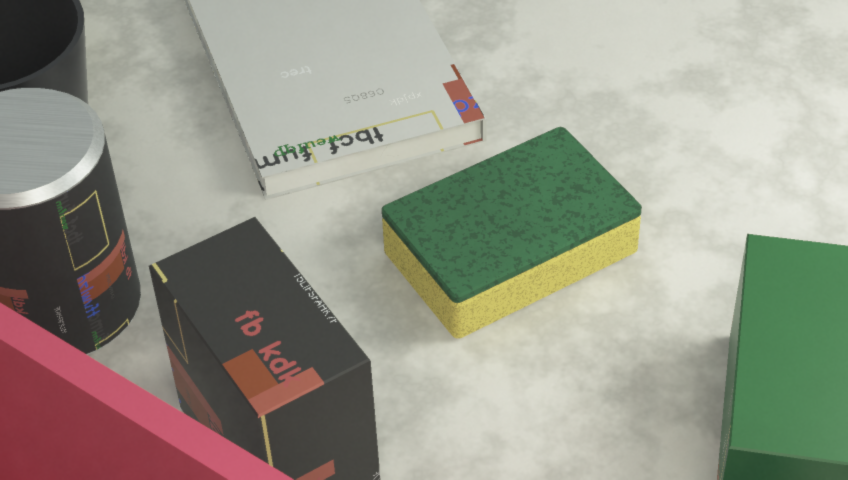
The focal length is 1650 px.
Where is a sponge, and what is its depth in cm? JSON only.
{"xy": [510, 230], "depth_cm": 76.7}
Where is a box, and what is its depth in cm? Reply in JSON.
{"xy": [266, 357], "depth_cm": 63.6}
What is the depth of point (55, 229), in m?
0.70
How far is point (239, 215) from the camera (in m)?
0.82
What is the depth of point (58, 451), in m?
0.52
